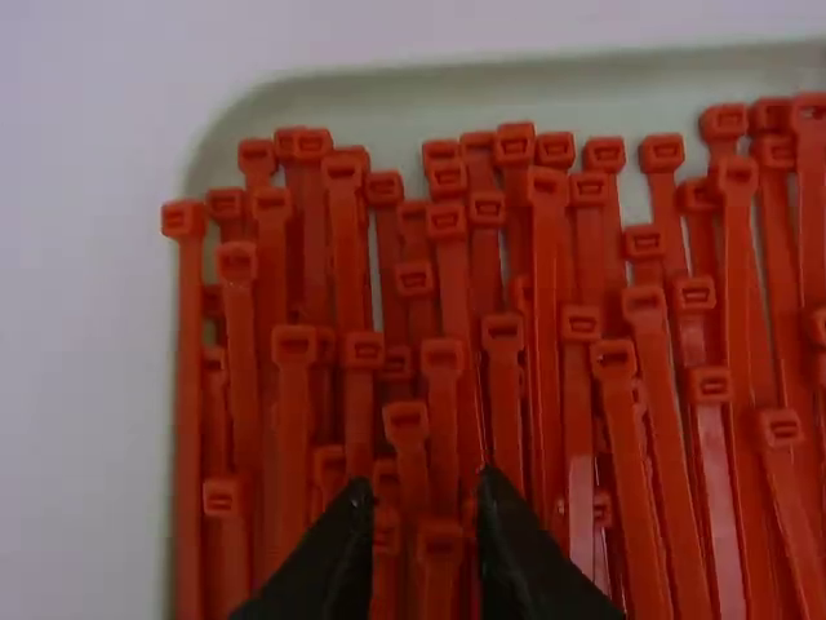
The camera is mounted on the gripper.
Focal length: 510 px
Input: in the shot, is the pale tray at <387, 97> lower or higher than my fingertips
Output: Higher.
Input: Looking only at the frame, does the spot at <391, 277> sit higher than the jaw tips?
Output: Yes.
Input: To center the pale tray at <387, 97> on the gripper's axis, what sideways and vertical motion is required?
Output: Left: 0.010 m; up: 0.066 m.
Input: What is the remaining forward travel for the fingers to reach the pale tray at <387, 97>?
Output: ~0.070 m.
